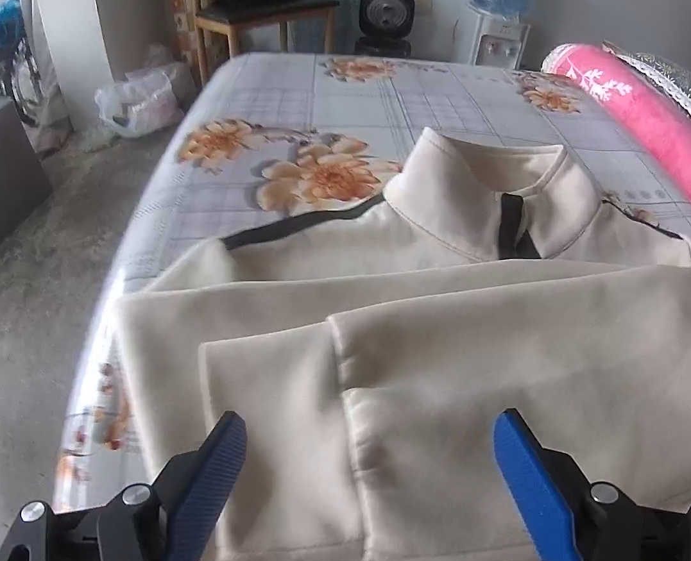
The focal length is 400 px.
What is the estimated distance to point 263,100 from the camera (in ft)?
1.364

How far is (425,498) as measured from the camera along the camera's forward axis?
0.487 feet

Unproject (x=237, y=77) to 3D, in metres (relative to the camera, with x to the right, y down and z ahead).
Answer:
(-0.145, -0.271, 0.461)

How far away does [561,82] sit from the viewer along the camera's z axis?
520mm

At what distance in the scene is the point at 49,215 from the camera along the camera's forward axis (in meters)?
1.018

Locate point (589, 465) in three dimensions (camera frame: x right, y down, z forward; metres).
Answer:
(0.126, 0.093, 0.158)

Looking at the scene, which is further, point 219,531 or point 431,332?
point 431,332

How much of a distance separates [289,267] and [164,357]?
95mm

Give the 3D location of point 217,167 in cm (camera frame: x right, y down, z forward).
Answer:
(-11.4, -10.1, 32.8)

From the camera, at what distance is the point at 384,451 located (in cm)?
15.9

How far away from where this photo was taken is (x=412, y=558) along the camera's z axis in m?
0.132

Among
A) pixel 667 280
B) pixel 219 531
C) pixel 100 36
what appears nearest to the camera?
pixel 219 531

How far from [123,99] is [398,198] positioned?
1.415 metres

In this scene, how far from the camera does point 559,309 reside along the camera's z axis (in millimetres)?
223

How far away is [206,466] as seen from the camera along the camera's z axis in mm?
82

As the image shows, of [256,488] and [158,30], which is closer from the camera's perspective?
[256,488]

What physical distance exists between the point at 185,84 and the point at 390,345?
5.244 ft

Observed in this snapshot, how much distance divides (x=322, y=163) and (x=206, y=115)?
167 millimetres

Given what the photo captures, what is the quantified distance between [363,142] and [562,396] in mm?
283

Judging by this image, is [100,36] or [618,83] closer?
[618,83]

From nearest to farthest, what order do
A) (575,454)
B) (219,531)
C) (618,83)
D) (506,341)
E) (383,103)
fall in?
1. (219,531)
2. (575,454)
3. (506,341)
4. (383,103)
5. (618,83)

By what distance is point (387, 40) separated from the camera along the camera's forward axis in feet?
5.008

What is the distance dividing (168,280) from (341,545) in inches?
6.87
